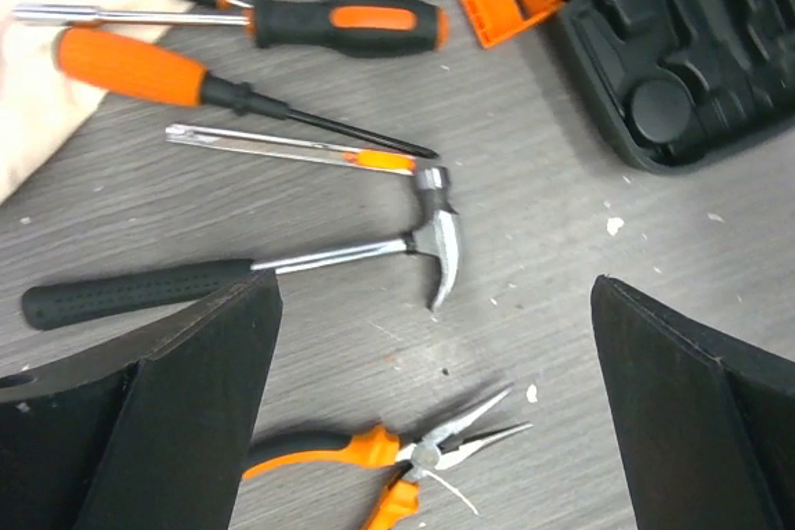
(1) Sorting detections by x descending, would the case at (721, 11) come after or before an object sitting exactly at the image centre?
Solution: Before
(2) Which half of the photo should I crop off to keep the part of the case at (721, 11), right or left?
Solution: Left
